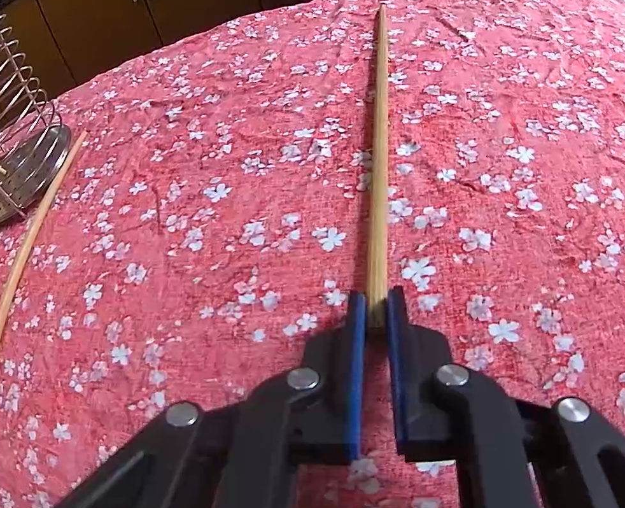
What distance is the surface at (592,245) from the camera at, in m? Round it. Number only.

0.12

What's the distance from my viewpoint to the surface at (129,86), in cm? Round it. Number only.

27

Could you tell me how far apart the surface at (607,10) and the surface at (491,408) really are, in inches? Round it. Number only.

15

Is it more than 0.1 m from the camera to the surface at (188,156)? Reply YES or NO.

YES

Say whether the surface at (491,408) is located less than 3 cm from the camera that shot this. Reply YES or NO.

NO

